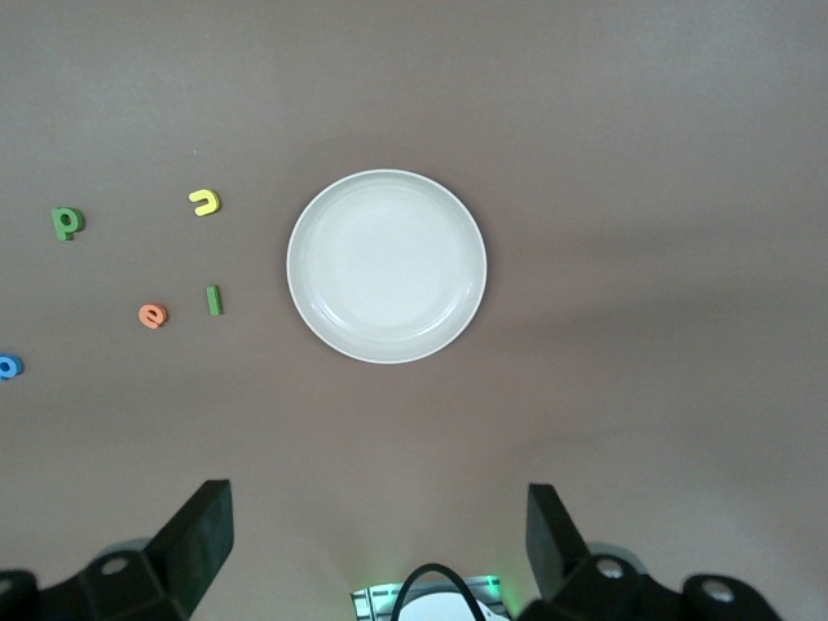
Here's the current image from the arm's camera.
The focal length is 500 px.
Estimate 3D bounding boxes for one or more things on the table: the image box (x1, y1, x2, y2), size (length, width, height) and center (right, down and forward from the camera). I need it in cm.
white plate: [287, 169, 486, 364], [19.3, 19.2, 1.8], [-2.7, -4.2, 51.3] cm

